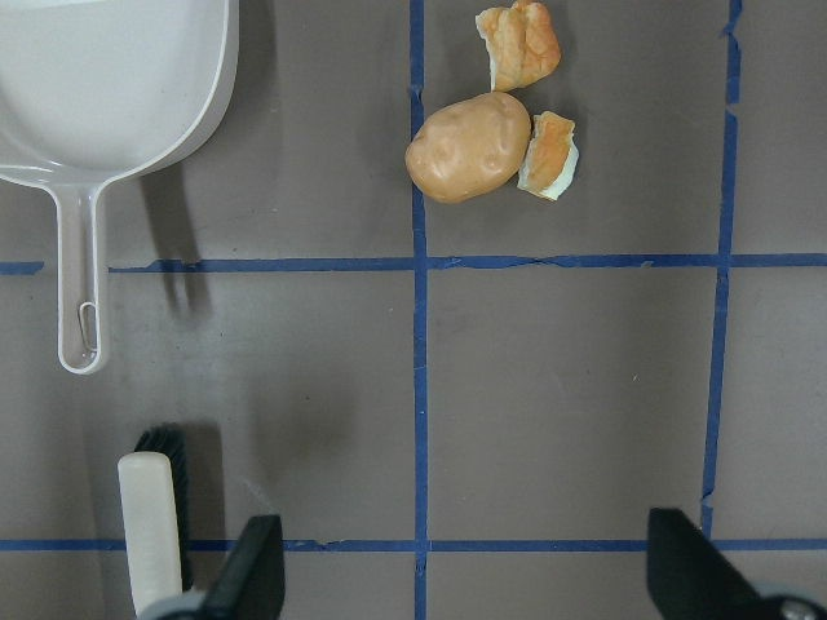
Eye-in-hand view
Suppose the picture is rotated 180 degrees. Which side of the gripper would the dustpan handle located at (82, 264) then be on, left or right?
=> right
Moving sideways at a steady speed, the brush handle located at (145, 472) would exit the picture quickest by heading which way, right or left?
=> left
